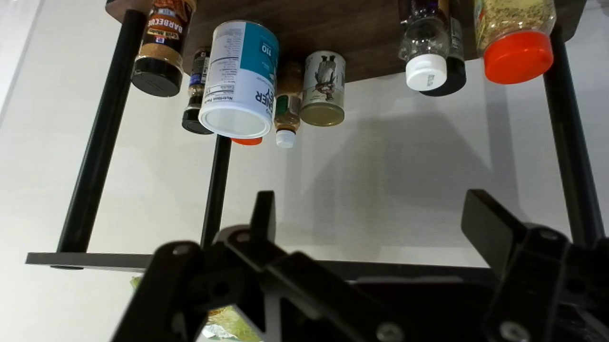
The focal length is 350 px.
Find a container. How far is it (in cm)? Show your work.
Location: (235, 115)
Opposite edges: (232, 137), (252, 22)
Size in pixels = sqrt((252 - 232)**2 + (137 - 22)**2) = 117 px
Actual size ~ 16.7 cm
Distance = focal length * actual size / size in pixels = 350 * 16.7 / 117 = 50.0 cm
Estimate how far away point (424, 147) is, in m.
0.649
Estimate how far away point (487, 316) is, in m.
0.075
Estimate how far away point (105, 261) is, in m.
0.321
